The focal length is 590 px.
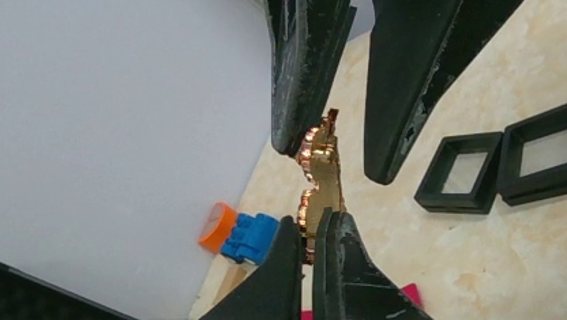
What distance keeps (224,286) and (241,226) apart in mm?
77

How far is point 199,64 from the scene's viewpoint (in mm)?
868

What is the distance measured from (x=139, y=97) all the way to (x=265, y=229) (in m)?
0.256

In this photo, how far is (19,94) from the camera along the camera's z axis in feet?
2.310

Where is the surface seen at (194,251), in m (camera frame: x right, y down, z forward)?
(-0.118, 0.122, 0.797)

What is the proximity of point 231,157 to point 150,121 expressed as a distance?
13.0 cm

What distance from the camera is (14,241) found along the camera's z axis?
2.179ft

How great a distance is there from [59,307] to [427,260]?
0.378 metres

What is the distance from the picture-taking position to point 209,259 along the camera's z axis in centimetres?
80.7

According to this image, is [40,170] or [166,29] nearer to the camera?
[40,170]

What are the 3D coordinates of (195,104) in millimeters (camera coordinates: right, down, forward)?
(-124, -80, 849)

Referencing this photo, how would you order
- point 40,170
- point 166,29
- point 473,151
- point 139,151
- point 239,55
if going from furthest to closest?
point 239,55
point 166,29
point 139,151
point 40,170
point 473,151

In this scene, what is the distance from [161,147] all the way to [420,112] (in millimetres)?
668

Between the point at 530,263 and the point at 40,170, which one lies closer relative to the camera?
the point at 530,263

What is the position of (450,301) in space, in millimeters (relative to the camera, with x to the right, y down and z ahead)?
(127, 108, 441)

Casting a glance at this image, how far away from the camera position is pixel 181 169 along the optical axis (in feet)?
2.666

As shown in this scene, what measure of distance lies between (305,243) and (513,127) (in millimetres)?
391

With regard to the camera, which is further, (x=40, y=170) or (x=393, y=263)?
(x=40, y=170)

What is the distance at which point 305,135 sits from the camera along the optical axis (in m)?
0.155

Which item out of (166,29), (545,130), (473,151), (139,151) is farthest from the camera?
(166,29)

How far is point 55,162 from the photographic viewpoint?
28.02 inches

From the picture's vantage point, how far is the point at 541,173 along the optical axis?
16.42 inches

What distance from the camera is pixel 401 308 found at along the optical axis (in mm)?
87
